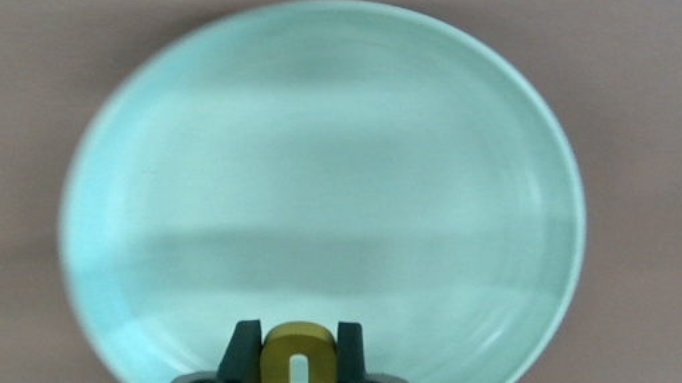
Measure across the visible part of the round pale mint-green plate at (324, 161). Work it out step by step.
Actual size ≈ 18.9 cm
Opposite edges: (63, 198), (583, 206)
Apparent size = √((583 - 63)² + (206 - 198)²) = 520 px
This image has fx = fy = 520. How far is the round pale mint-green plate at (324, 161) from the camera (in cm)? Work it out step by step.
Depth = focal length × actual size / apparent size = 520 × 18.9 / 520 = 18.9 cm
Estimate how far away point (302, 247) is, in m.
0.22
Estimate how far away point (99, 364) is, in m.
0.24
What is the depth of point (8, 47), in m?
0.19
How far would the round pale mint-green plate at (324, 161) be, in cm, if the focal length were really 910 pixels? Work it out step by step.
Depth = focal length × actual size / apparent size = 910 × 18.9 / 520 = 33.1 cm
